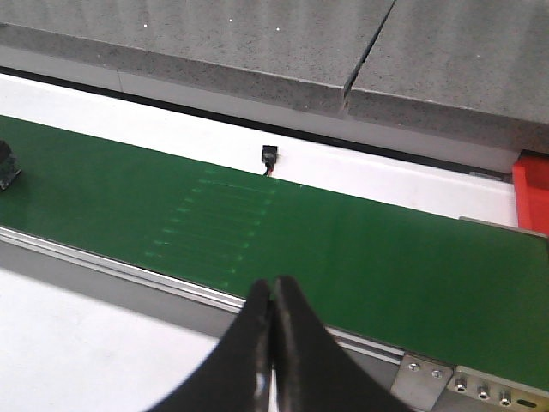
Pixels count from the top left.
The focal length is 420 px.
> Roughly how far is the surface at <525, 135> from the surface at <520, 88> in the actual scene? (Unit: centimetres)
7.8
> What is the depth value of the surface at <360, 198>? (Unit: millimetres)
413
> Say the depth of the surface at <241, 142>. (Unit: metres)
0.604
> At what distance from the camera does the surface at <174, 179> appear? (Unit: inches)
17.0
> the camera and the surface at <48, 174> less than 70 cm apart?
Yes
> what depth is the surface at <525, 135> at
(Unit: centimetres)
48.7
